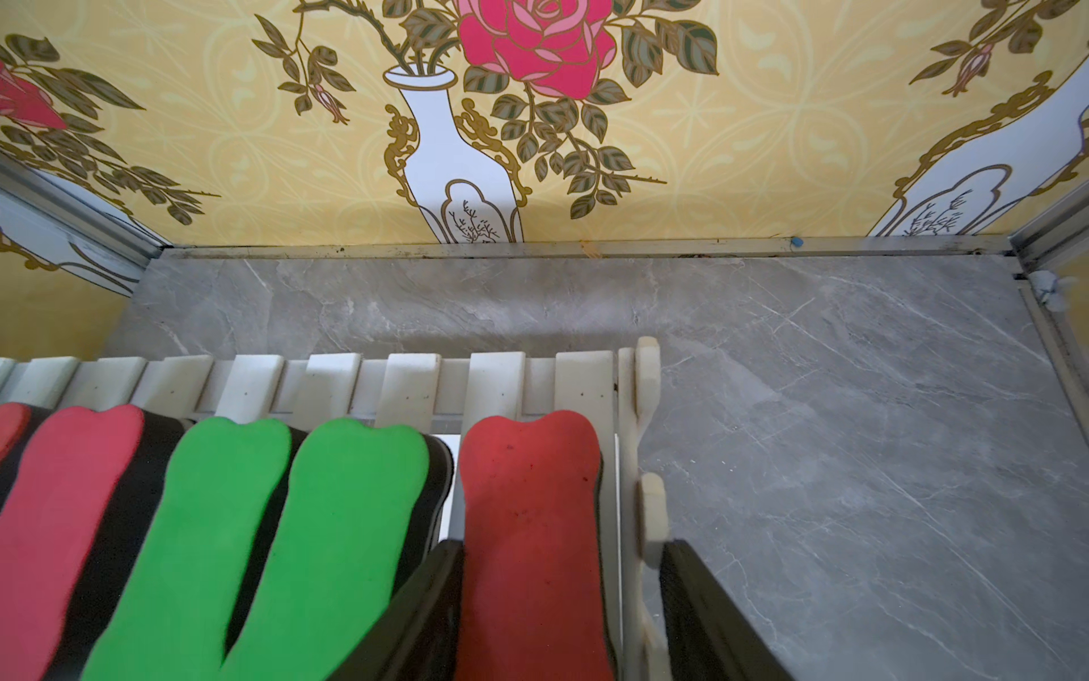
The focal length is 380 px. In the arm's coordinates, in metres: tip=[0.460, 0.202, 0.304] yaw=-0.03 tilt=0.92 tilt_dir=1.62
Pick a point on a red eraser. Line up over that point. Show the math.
Red eraser: pixel (529, 532)
Where the gripper would land: (557, 561)
Offset right in the image ≈ -0.006 m
Offset up in the image ≈ 0.006 m
Image right, in the arm's axes = (cos(yaw), sin(yaw)) = (cos(-0.03), sin(-0.03)) = (1.000, -0.030)
Image up, in the arm's axes = (-sin(yaw), cos(yaw)) = (0.030, 1.000)
Move = offset right * image right + offset up * image up = -0.006 * (1.000, -0.030) + 0.006 * (0.030, 1.000) = (-0.006, 0.006) m
Goal = tip + move = (0.460, 0.202) + (-0.006, 0.006) = (0.454, 0.208) m
Length of the move = sqrt((-0.006)^2 + 0.006^2) = 0.008 m
Lined up already (within 0.02 m)? 0.008 < 0.02, so yes
